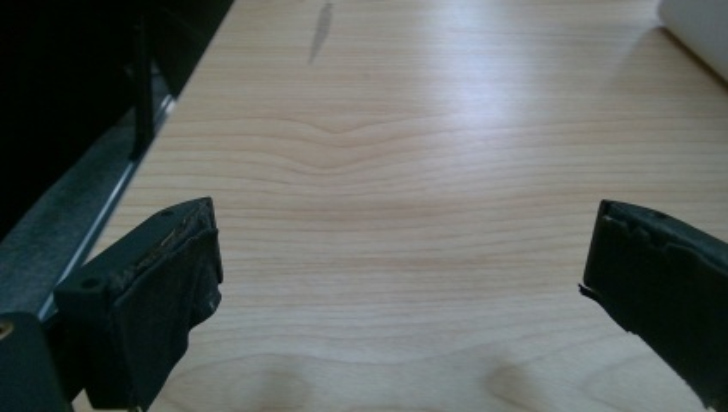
- Which is farther from the spot the photo was taken from, the surface at (593, 333) or the surface at (43, 222)?
- The surface at (43, 222)
- Am I right that the surface at (296, 397) is closer to the camera than the surface at (157, 26), or not? (yes/no)
- Yes
- Am I right that the surface at (332, 201) is closer to the camera than the surface at (244, 28), or not? (yes/no)
- Yes
- i need the depth for the surface at (502, 340)
(Unit: meters)
- Around 0.119 m
- Could you work out the distance between the surface at (332, 201) and the surface at (593, 333)? (Unit: meters)
- Around 0.105 m
